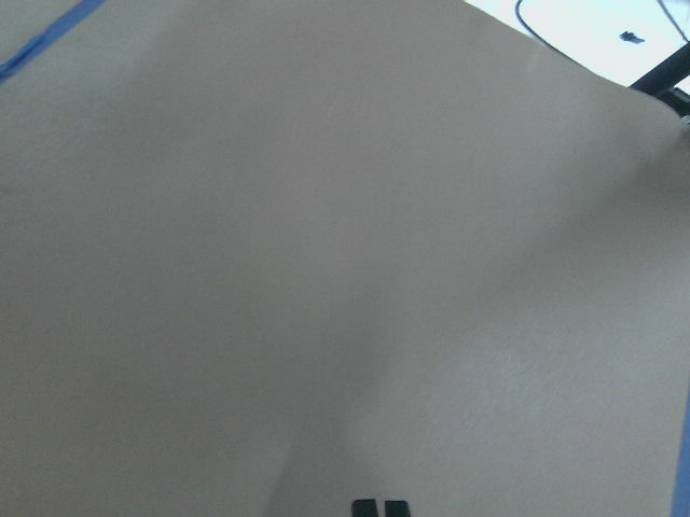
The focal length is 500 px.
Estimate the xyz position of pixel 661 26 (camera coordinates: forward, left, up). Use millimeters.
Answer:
(557, -353, 263)

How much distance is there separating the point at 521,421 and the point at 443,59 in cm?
22.1

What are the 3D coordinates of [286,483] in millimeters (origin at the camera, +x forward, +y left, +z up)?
(206, 24, -91)

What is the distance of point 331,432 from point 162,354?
0.08m

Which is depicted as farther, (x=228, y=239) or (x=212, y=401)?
(x=228, y=239)

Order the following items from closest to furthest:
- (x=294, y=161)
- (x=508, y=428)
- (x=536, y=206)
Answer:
(x=508, y=428) < (x=294, y=161) < (x=536, y=206)

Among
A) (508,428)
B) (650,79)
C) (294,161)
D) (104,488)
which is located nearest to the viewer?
(104,488)

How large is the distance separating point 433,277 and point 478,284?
0.02 meters

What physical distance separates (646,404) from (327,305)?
0.551ft

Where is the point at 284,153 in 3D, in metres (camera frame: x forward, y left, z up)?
(0.268, 0.033, 0.058)

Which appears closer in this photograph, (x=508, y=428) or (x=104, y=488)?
(x=104, y=488)

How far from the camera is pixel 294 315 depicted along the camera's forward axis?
0.769 feet

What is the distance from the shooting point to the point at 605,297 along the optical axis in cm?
27.3

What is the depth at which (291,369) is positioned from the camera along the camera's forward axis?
224 mm

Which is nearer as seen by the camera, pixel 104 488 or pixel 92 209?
pixel 104 488

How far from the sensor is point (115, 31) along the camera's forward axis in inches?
10.86

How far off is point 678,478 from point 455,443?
0.11 m

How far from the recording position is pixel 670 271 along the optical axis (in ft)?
0.95

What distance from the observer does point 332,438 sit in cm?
21.6

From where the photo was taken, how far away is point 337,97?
289mm

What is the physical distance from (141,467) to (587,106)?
12.92 inches

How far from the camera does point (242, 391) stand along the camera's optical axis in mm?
216

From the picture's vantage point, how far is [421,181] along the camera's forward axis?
0.913ft
